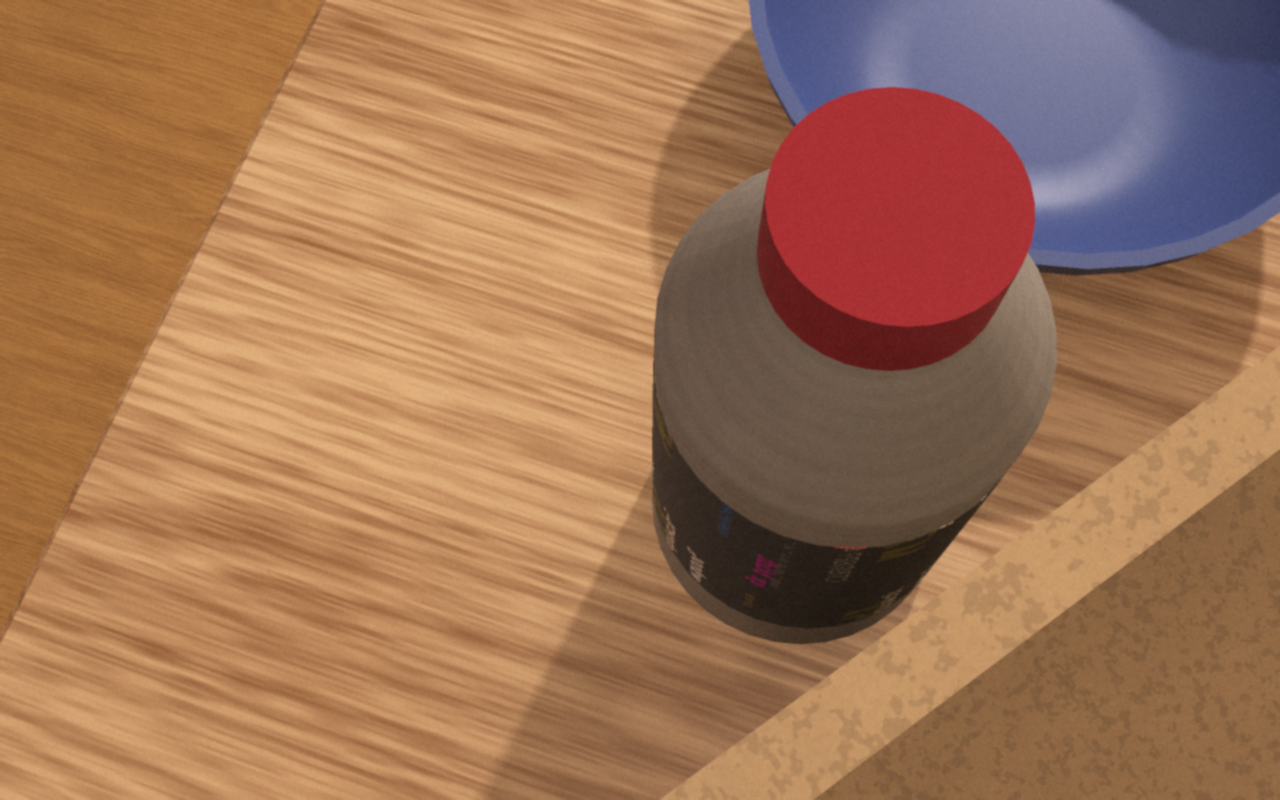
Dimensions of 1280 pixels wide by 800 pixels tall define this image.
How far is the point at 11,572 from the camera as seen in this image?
1.07 m

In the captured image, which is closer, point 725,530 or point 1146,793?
point 725,530

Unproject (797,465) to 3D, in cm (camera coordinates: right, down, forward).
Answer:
(2.0, 0.8, 17.8)

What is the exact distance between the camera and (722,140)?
29.5cm

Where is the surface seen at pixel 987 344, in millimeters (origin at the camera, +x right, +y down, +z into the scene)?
(42, -7, 171)

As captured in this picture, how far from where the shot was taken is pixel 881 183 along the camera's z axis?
0.16 metres

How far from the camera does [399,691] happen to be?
25.6 centimetres

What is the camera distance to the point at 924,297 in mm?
153

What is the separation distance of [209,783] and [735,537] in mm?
111

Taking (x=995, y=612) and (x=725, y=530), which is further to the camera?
(x=725, y=530)

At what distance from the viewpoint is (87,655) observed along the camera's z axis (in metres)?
0.26

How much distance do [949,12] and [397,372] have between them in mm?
139

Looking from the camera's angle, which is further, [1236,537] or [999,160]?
[1236,537]

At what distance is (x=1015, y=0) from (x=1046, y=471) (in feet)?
0.34

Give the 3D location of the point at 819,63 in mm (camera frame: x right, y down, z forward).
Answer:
(37, -69, 289)

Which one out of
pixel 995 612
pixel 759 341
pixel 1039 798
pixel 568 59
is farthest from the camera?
pixel 568 59

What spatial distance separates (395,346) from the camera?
279 millimetres

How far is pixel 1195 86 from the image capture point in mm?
293

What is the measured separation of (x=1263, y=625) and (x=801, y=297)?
5.79 inches

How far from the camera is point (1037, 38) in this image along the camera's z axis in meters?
0.30

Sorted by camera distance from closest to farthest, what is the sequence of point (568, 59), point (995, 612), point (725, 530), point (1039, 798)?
1. point (995, 612)
2. point (725, 530)
3. point (1039, 798)
4. point (568, 59)

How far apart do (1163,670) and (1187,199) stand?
0.302ft

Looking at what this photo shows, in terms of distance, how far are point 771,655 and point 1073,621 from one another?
2.17 inches
